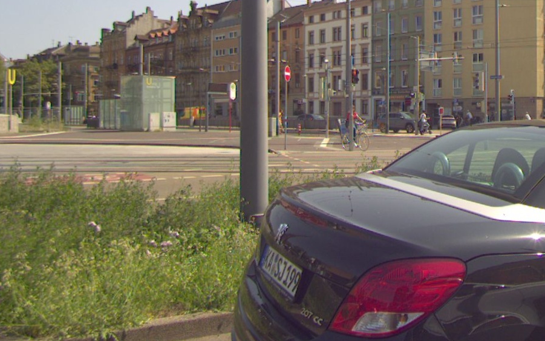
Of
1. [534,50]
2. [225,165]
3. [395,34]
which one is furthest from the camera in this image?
[395,34]

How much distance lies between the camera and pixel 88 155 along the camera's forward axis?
20.3 metres

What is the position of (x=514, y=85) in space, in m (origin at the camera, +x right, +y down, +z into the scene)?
(26.67, -8.87, 62.23)

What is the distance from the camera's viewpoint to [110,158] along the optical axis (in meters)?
19.0

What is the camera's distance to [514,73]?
204 ft

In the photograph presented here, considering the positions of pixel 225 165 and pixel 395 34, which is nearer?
pixel 225 165

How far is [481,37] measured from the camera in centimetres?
6510

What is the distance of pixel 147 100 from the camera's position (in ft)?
159

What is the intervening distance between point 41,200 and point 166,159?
11.7 m

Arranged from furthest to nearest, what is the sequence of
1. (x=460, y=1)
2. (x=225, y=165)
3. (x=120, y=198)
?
(x=460, y=1)
(x=225, y=165)
(x=120, y=198)

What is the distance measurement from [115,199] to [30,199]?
31.1 inches

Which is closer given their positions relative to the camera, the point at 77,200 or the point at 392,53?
the point at 77,200

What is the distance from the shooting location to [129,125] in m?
48.9

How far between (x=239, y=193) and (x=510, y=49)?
6329cm

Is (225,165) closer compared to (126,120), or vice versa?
(225,165)

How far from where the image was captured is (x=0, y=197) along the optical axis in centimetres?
658

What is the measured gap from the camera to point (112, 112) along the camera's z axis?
5889 cm

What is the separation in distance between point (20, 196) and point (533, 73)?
6260 centimetres

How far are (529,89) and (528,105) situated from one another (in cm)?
165

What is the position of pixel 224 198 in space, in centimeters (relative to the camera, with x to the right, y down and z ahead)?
(-57, 32, 767)

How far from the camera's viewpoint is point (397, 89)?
2984 inches

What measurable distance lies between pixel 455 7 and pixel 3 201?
6918cm

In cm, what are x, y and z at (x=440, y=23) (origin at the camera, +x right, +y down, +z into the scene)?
(2048, -1706, 6954)
